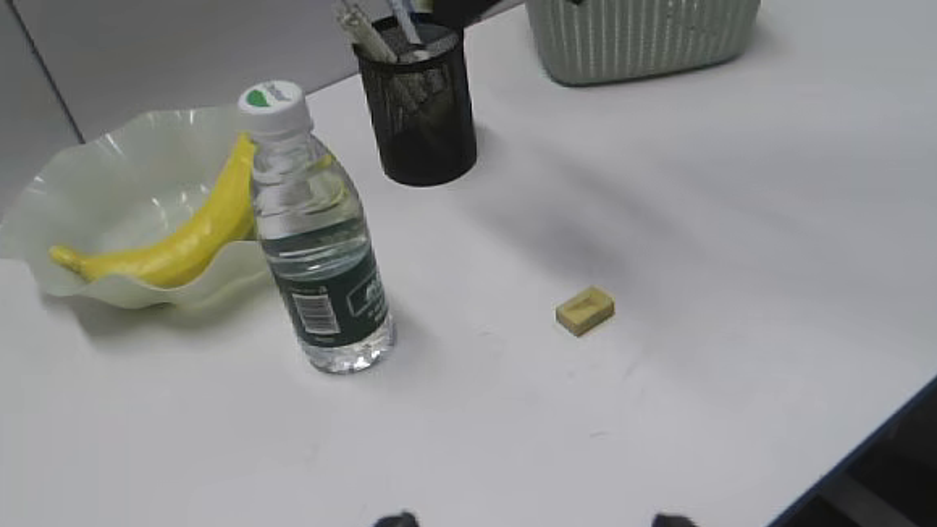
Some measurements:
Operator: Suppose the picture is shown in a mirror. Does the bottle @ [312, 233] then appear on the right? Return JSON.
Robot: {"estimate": "yes"}
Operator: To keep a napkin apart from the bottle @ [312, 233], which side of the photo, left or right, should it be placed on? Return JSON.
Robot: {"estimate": "right"}
